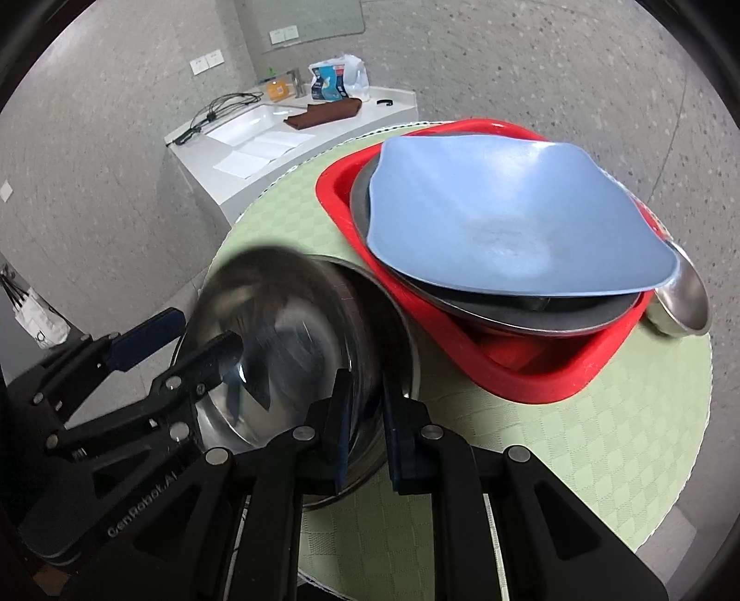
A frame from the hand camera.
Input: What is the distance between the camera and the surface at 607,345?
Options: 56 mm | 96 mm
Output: 96 mm
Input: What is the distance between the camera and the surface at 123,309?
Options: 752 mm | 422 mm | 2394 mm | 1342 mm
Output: 1342 mm
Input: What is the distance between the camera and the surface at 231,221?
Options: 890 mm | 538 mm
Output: 538 mm
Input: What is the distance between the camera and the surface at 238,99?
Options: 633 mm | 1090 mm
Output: 1090 mm
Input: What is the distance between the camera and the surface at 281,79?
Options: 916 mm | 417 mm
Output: 916 mm
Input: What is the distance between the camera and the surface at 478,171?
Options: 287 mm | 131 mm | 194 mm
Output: 194 mm
